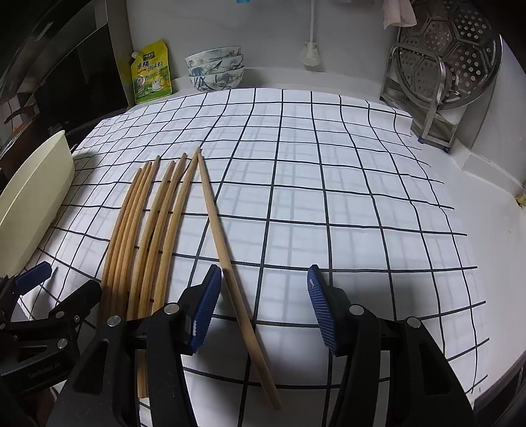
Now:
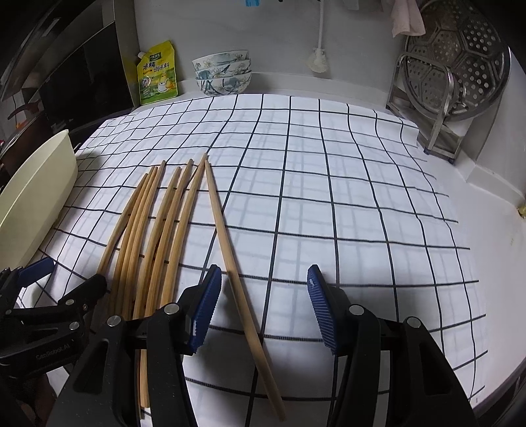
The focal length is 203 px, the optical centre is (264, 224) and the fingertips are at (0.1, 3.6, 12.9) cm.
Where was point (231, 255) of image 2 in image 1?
[223, 243]
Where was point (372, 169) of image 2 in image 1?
[365, 157]
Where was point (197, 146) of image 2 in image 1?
[191, 141]
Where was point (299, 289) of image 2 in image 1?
[292, 275]
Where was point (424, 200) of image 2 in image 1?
[419, 187]
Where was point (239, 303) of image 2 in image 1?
[231, 291]
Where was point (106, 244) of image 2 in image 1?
[103, 238]
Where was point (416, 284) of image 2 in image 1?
[411, 270]
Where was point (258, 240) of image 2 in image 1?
[250, 228]
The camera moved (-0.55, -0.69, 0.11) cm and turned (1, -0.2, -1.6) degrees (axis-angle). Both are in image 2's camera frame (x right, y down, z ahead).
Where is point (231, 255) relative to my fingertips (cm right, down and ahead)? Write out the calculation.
In image 1: (223, 243)
Lens distortion: small
Corrected for the turn = (223, 243) rotated by (-1, 0.2, 1.6) degrees = (223, 245)
Parallax in y = 245 − 255 = -10 px
Pixels from centre = 245 − 224 = 21 px
Depth = (focal length × move down − pixels from centre × move ahead) / parallax = (203 × (-0.69) − 21 × 0.11) / (-10) = (-140.07 − 2.31) / (-10) = -142.38 / (-10) = 14.2 cm
Right of the camera ≈ -2.4 cm
Down from the camera ≈ 2.3 cm
From the fingertips = (right, down, depth) − fingertips = (-2.4, 2.3, 14.2) − (0.1, 3.6, 12.9) = (-2.5, -1.3, 1.3) cm
If I closed now, would that point be between the fingertips? no
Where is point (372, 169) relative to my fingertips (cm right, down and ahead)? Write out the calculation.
In image 1: (365, 157)
Lens distortion: too large to triangulate
Depth by eye ≈ 20.3 cm
Right of the camera ≈ 12.5 cm
Down from the camera ≈ -6.3 cm
From the fingertips = (right, down, depth) − fingertips = (12.5, -6.3, 20.3) − (0.1, 3.6, 12.9) = (12.4, -9.9, 7.4) cm
If I closed now, would that point be between the fingertips? no
